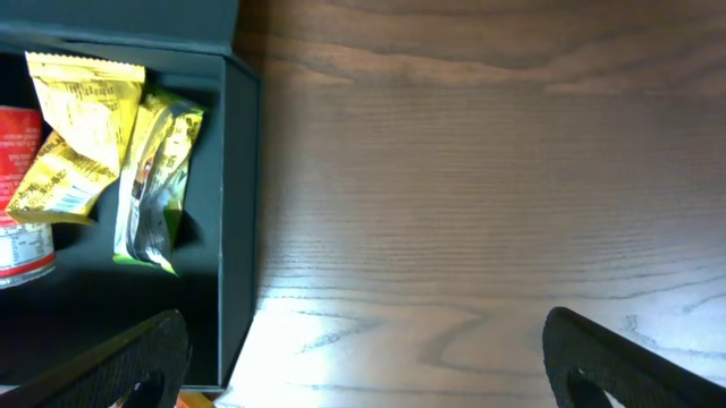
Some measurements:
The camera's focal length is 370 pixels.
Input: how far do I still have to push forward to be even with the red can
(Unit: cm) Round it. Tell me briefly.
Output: Roughly 11cm.
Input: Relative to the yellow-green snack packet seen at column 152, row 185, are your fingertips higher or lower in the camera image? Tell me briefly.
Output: The fingertips are lower in the camera image.
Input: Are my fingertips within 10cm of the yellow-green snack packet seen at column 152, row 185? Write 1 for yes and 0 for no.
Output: 0
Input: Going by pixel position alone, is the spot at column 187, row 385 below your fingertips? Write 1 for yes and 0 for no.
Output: 1.
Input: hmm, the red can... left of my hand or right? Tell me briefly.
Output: Left, as far as I can tell.
